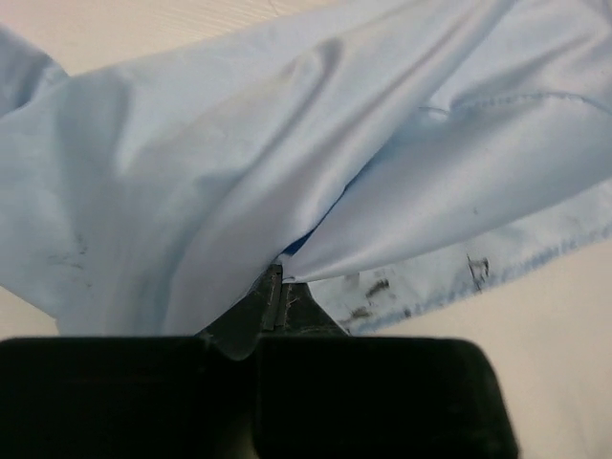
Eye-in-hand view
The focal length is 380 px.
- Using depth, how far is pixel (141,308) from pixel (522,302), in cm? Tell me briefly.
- Roughly 33.6 cm.
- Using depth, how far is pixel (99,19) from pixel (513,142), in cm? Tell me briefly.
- Roughly 31.8 cm.
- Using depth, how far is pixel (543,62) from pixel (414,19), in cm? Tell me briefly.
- Roughly 9.9 cm.
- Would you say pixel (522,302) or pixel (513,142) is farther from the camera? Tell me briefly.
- It's pixel (522,302).
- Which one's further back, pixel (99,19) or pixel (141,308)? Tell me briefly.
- Farther: pixel (99,19)
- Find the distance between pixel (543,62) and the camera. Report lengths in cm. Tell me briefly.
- Its depth is about 26.2 cm.
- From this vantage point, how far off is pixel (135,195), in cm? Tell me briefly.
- I'd estimate 24.2 cm.
